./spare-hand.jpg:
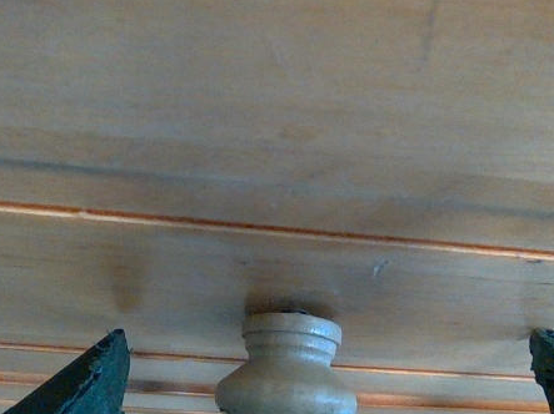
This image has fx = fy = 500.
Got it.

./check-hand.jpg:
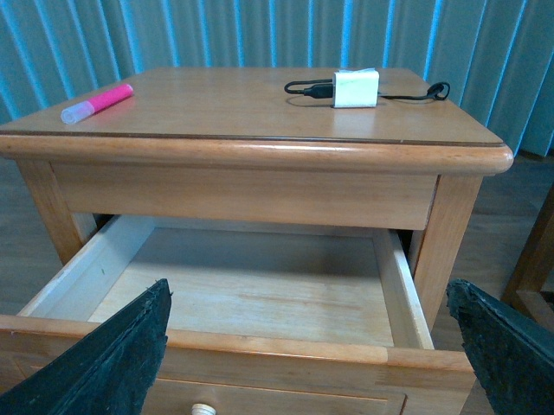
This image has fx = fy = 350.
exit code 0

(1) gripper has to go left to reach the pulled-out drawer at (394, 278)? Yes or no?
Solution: No.
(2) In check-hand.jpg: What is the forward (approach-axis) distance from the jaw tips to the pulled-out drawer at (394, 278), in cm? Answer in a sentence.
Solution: That'd be 20.7 centimetres.
